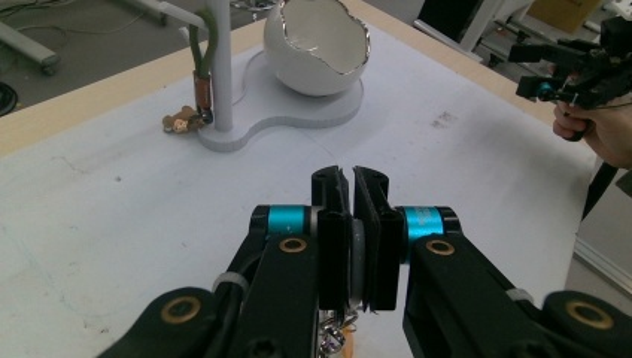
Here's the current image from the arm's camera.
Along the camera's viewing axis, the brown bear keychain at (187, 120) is 36.6 centimeters out.
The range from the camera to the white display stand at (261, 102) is 40.5 centimeters.
